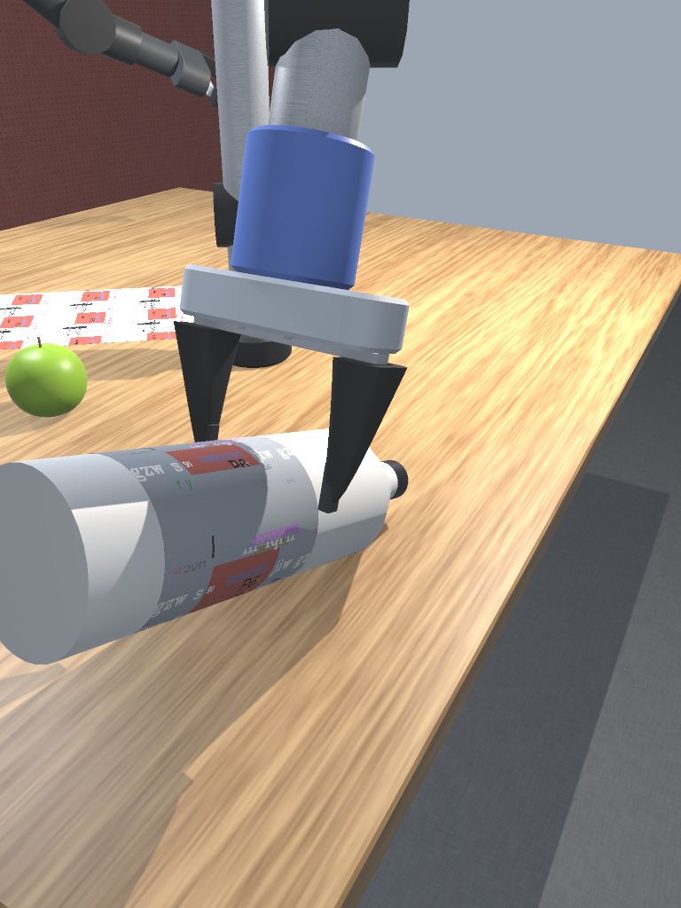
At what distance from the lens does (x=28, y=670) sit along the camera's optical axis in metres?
0.438

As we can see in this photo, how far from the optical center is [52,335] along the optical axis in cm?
90.4

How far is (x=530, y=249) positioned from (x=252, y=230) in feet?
3.278

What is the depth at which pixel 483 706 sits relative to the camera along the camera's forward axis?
147.9 cm

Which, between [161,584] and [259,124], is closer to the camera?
[161,584]

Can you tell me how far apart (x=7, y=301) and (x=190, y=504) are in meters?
0.801

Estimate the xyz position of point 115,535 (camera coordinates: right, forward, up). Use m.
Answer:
(-0.093, 0.309, -0.034)

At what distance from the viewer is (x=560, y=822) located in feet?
4.150

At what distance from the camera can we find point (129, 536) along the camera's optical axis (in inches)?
12.39

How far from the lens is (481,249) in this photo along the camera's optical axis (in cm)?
128.1

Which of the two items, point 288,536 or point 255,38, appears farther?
point 255,38

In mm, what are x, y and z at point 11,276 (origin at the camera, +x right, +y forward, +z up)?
(-489, 1112, 265)

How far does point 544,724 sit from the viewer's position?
4.736ft

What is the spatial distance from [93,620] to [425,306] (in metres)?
0.791

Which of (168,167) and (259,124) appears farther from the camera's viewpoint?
(168,167)

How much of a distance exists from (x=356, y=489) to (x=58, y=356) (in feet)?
1.222

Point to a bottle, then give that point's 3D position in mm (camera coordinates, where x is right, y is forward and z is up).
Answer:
[168, 533], at (-76, 332, -35)

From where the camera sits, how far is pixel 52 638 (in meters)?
0.314
